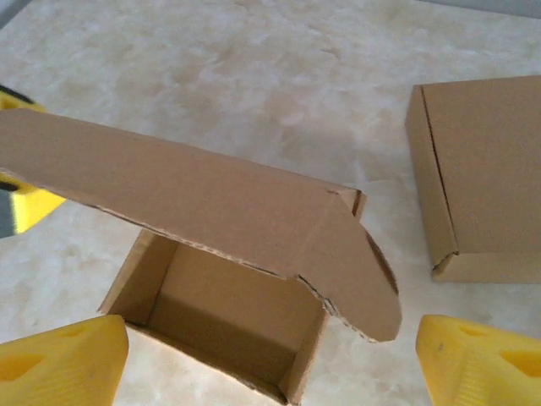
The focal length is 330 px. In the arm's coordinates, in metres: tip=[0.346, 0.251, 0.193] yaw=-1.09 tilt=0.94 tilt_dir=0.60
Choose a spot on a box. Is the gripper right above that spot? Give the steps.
Box: pixel (474, 133)
Where the gripper would land: (307, 360)
Offset right in the picture: about 0.141 m
Offset up in the picture: about 0.158 m
Picture right, in the arm's axes = (cos(yaw), sin(yaw)) = (cos(-1.09), sin(-1.09)) = (0.462, -0.887)
Picture up, in the arm's axes = (-sin(yaw), cos(yaw)) = (0.887, 0.462)
Move = offset right * picture right + offset up * picture up = 0.141 * (0.462, -0.887) + 0.158 * (0.887, 0.462) = (0.205, -0.052) m
New position = tip + move = (0.346, 0.251) + (0.205, -0.052) = (0.551, 0.199) m
Length of the move = sqrt(0.205^2 + (-0.052)^2) = 0.211 m
Lined up (within 0.02 m)? 0.211 >= 0.02, so no
